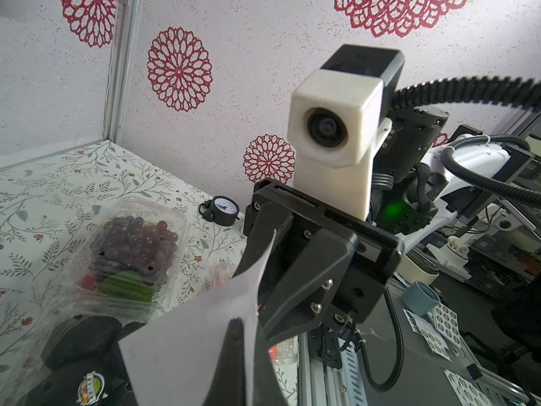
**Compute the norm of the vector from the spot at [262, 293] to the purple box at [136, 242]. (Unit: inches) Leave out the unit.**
12.0

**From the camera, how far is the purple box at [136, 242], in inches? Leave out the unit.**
13.9

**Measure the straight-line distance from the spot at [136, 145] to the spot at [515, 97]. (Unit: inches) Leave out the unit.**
34.6

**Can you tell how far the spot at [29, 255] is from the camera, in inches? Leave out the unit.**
13.0

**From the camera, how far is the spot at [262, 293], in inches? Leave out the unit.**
5.4

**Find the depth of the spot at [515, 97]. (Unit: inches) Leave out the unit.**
3.3

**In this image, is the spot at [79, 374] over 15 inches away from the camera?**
no

